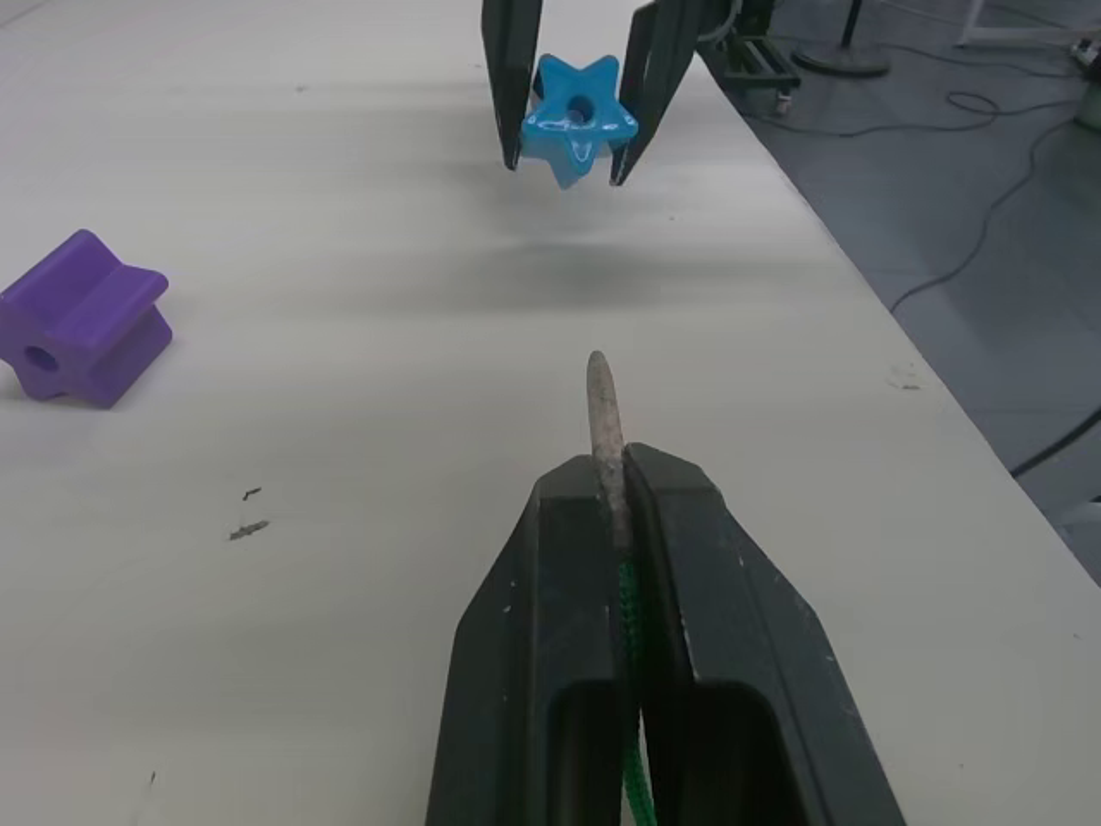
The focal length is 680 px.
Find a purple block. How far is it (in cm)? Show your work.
Position in the image: (81, 326)
Endpoints: (23, 382), (136, 269)
Size in pixels = √((136 − 23)² + (382 − 269)²) = 160 px
True size ≈ 3.7 cm
Distance = focal length × true size / size in pixels = 680 × 3.7 / 160 = 15.7 cm
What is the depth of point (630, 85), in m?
0.205
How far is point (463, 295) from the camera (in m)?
0.197
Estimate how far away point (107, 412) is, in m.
0.160
